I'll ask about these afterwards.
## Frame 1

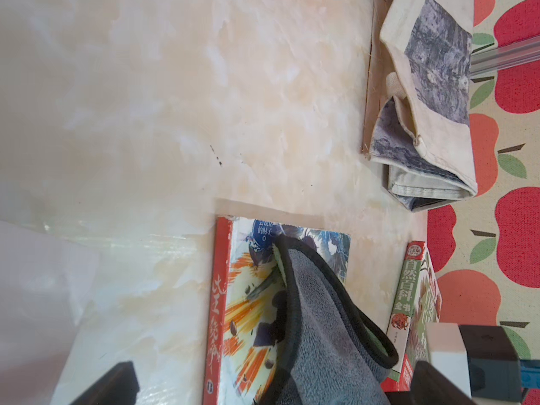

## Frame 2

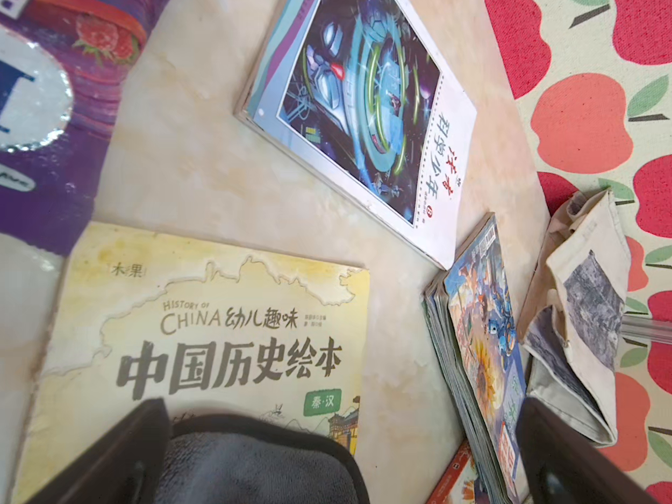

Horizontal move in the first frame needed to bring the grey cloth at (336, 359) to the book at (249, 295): left.
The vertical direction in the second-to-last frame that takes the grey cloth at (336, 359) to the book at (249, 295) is up.
